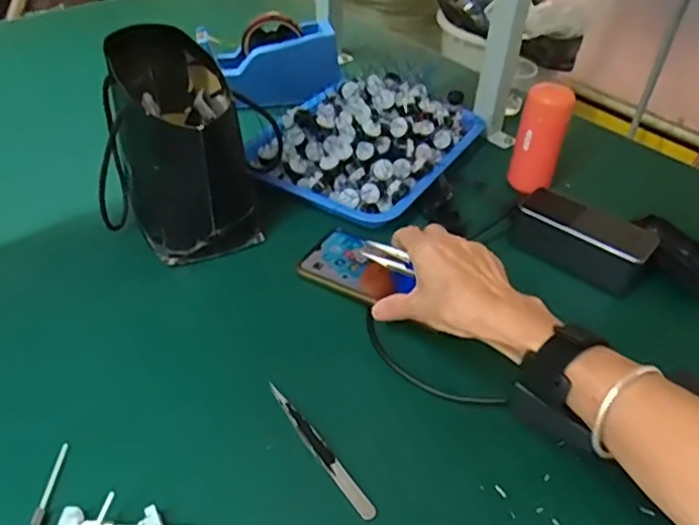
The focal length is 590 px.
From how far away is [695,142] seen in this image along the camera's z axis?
6.776 feet

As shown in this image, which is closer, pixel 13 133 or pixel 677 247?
pixel 677 247

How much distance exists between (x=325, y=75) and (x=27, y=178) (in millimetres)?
885

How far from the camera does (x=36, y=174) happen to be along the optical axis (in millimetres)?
1382

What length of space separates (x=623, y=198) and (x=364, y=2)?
1.837 metres

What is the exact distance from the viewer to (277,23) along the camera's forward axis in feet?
2.666

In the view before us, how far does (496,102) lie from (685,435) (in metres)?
0.540

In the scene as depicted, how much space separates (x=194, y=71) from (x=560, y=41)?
1656 millimetres

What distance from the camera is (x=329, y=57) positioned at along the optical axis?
0.843 m

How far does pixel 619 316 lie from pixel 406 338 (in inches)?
9.13

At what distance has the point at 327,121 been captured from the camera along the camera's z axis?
0.678 meters

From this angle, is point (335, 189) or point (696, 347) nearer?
point (696, 347)

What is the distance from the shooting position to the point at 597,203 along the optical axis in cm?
87.9

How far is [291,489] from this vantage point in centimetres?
41.4

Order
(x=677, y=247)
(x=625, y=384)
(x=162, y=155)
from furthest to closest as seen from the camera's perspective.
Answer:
(x=677, y=247) > (x=162, y=155) > (x=625, y=384)

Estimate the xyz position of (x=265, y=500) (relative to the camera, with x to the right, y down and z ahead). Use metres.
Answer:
(-0.058, 0.164, 0.408)

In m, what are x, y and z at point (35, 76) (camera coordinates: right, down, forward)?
(-0.717, -0.426, 1.351)

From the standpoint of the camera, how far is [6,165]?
1.343 m

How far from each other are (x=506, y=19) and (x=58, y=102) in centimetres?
111.1

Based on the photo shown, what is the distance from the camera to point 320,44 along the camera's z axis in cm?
83.4

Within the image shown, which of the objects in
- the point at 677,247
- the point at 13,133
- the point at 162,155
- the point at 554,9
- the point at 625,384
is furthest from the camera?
the point at 554,9

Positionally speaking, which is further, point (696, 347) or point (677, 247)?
point (677, 247)

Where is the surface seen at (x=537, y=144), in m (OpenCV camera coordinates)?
(0.210, -0.131, 0.658)
